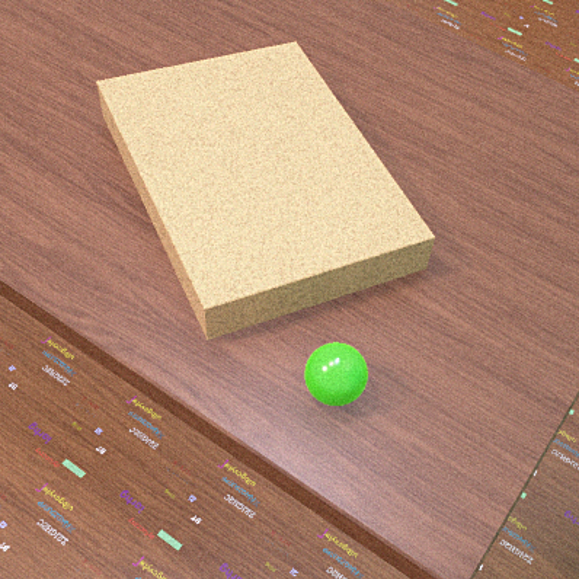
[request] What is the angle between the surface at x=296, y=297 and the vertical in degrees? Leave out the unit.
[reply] 0
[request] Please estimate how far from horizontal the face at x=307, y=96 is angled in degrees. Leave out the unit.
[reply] 0
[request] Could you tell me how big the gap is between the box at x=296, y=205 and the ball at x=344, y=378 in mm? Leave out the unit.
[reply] 51
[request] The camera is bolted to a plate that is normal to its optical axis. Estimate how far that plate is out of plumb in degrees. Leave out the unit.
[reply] 51
